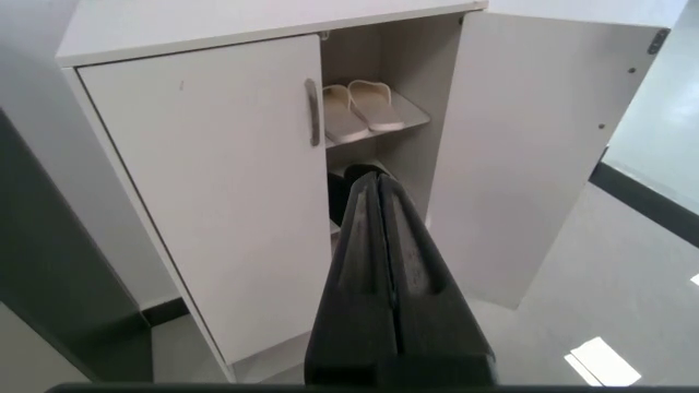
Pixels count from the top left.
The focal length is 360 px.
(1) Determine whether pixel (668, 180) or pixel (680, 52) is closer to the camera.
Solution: Pixel (680, 52), by the look of it.
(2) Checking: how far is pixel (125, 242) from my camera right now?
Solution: It's roughly 31.2 in from the lens.
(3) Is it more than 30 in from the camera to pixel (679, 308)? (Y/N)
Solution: Y.
